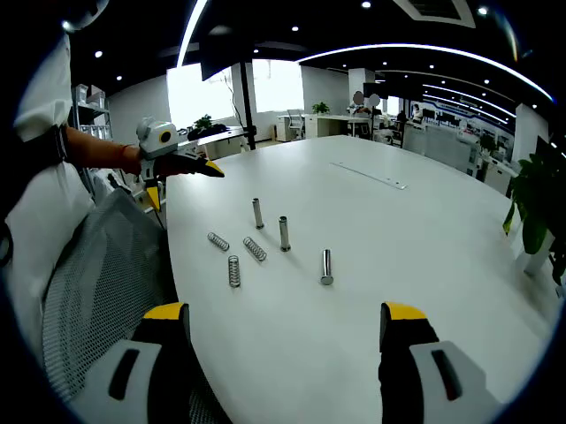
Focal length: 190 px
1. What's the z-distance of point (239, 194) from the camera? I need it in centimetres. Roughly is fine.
about 48cm
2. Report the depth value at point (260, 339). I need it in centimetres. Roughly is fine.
about 18cm
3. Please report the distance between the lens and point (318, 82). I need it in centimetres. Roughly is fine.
about 475cm
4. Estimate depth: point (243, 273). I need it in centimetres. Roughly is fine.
about 26cm
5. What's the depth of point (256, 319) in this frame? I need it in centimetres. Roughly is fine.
about 20cm
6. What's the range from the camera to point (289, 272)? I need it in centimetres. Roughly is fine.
about 26cm
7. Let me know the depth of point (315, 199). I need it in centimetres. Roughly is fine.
about 43cm
